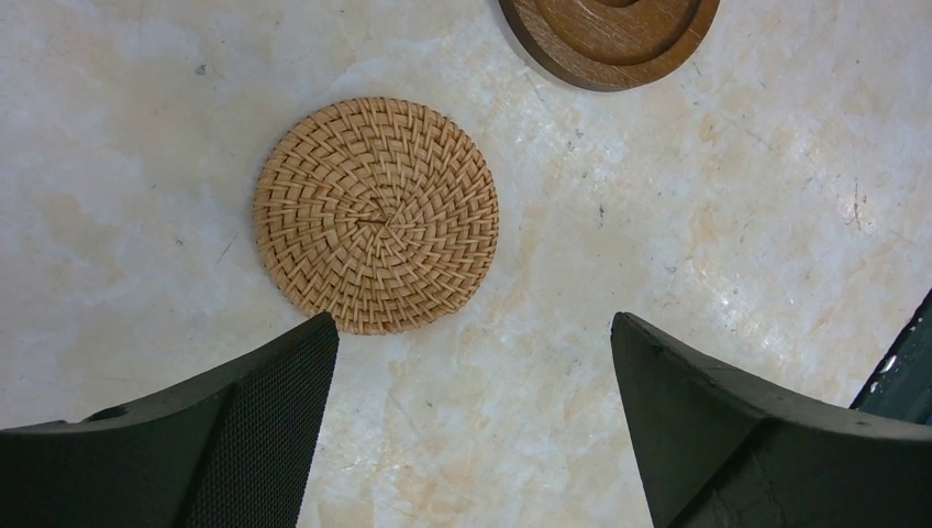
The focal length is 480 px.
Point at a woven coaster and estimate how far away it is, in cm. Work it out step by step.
Position in the image: (377, 202)
Endpoints: (254, 216), (497, 216)
Size in the image = 497 − 254 = 243 px
Actual size ≈ 9.8 cm
Depth = focal length × actual size ÷ size in the image = 480 × 9.8 ÷ 243 = 19.4 cm
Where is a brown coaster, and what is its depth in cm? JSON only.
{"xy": [610, 44], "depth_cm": 20.6}
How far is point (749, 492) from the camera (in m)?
0.076
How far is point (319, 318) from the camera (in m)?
0.137
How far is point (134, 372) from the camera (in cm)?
18.2
